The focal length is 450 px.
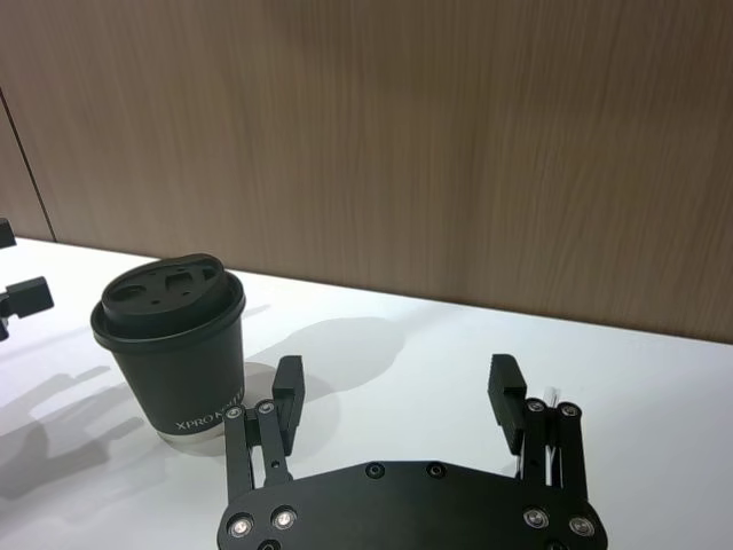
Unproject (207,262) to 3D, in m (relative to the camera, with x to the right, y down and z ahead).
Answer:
(-0.105, -0.008, 0.293)

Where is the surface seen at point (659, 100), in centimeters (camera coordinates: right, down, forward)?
(20.7, -12.4, 31.7)

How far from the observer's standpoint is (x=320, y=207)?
45.2cm

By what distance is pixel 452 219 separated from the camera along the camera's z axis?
412 mm

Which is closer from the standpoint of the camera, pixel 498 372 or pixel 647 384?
pixel 498 372

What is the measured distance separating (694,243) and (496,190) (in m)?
0.16

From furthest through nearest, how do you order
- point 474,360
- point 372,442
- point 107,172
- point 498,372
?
point 107,172 → point 474,360 → point 372,442 → point 498,372

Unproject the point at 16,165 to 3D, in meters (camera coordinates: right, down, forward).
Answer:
(-0.450, -0.140, 0.569)

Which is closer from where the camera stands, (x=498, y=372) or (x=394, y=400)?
(x=498, y=372)

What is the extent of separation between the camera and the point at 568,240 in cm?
38.6

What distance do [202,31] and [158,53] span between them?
0.06 m

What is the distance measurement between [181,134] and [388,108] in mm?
225

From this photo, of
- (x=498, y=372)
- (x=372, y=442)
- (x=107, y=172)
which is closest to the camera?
(x=498, y=372)

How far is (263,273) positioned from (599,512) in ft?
1.27

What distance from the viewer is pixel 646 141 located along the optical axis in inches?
13.06

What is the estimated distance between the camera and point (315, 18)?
36.6 cm

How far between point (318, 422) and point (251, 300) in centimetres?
18.6

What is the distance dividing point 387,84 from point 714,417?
1.159 feet

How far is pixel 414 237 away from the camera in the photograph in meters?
0.43

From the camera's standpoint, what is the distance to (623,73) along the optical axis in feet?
1.04

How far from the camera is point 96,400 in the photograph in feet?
1.12

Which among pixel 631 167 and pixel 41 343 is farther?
pixel 41 343

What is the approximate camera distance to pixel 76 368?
1.229ft
